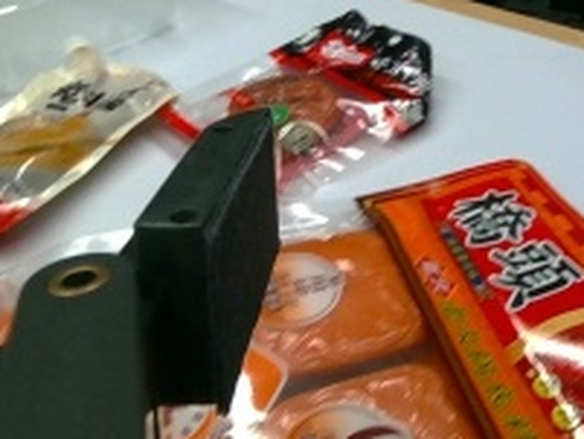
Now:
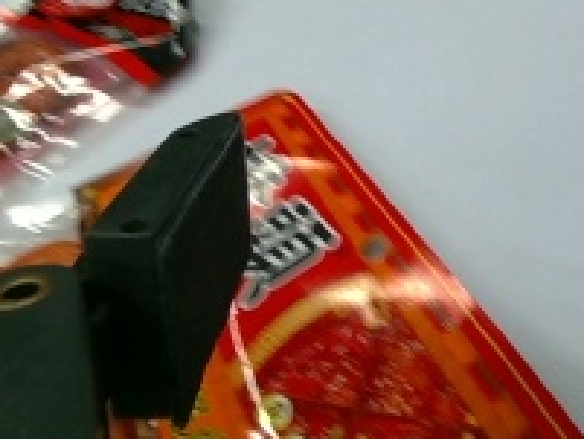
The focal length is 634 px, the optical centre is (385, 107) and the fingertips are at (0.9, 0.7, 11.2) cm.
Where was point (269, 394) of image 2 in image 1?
[542, 373]
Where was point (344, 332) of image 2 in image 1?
out of view
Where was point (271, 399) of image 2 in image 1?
[544, 377]
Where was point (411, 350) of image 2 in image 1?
out of view
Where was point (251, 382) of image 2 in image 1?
[527, 361]
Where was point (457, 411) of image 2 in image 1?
out of view
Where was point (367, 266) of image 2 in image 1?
out of view
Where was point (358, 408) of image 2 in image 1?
out of view
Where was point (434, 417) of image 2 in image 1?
out of view
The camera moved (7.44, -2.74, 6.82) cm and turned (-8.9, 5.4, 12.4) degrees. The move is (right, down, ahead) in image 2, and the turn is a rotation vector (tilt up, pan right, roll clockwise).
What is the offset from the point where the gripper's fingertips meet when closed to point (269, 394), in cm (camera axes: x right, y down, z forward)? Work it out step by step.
Match in image 1: (542, 373)
Lens distortion: small
Without the rotation = (542, 373) rotated by (8.9, -5.4, -12.4) degrees = (514, 229)
Shift in x = 514 - 269 = 245 px
Pixels from centre = 514 - 385 = 129 px
Depth = (focal length * move right - pixels from centre * move ahead) / shift = (634 * 7.44 - 129 * 6.82) / 245 = (4716.96 - 879.78) / 245 = 3837.18 / 245 = 15.7 cm
Right of the camera = (x - centre x) * depth / focal length = (269 - 385) * 15.7 / 634 = -2.9 cm
Down from the camera = (y - centre y) * depth / focal length = (394 - 107) * 15.7 / 634 = 7.1 cm
From the fingertips = (right, down, depth) - fingertips = (-2.9, 7.1, 15.7) - (0.9, 0.7, 11.2) = (-3.8, 6.4, 4.5) cm
Between the fingers? no
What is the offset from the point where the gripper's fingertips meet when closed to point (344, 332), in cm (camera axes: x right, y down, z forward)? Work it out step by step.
Match in image 1: out of view, so can't triangulate
Depth by eye: about 16.1 cm
Right of the camera = (x - centre x) * depth / focal length = (344 - 385) * 16.1 / 634 = -1.0 cm
Down from the camera = (y - centre y) * depth / focal length = (332 - 107) * 16.1 / 634 = 5.7 cm
From the fingertips = (right, down, depth) - fingertips = (-1.0, 5.7, 16.1) - (0.9, 0.7, 11.2) = (-1.9, 5.0, 4.9) cm
Between the fingers? no
